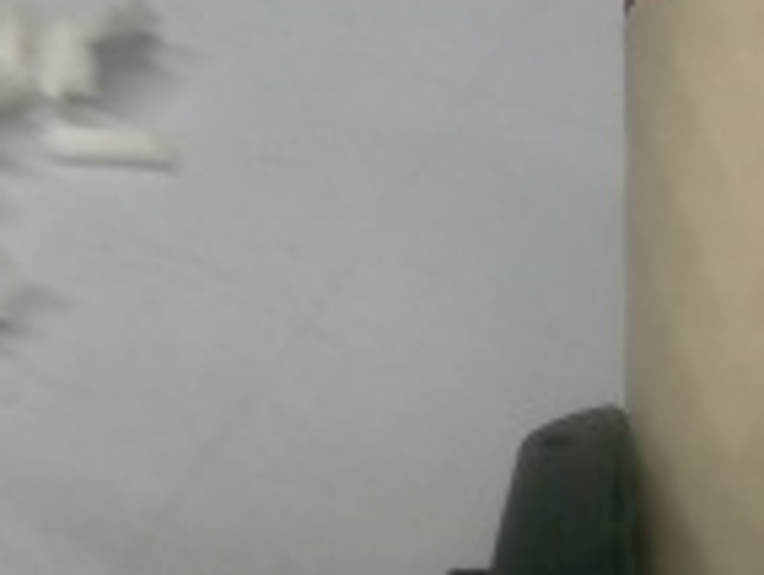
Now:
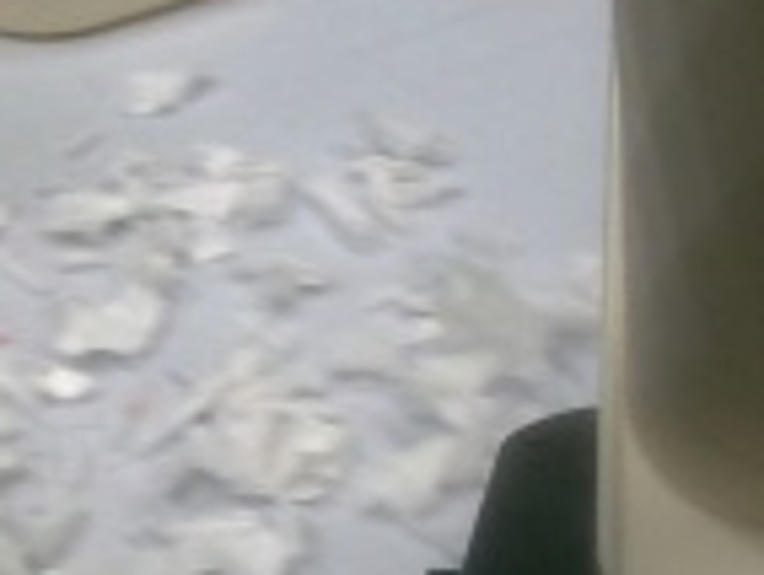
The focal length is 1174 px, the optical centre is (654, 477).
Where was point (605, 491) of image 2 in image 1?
moved
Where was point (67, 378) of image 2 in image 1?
out of view
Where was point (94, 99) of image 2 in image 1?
out of view
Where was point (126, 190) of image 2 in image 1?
out of view
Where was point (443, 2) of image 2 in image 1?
out of view
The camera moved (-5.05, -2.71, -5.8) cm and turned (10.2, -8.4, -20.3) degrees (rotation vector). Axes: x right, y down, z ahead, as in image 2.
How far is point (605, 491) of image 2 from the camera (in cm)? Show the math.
Same point in image 1: it moved, so can't triangulate
Estimated depth ≈ 9.3 cm
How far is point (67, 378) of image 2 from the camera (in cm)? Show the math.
Same point in image 1: out of view, so can't triangulate
Estimated depth ≈ 29.0 cm
